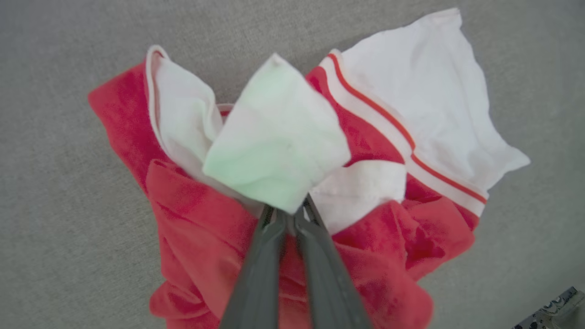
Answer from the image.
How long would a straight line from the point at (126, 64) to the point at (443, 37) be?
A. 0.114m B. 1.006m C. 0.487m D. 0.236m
D.

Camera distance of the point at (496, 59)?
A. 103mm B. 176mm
B.

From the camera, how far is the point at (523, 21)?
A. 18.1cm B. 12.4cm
A.

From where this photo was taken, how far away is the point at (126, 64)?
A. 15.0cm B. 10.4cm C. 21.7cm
A.

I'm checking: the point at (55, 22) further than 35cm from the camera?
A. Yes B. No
B.

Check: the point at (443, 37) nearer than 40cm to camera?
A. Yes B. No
A.

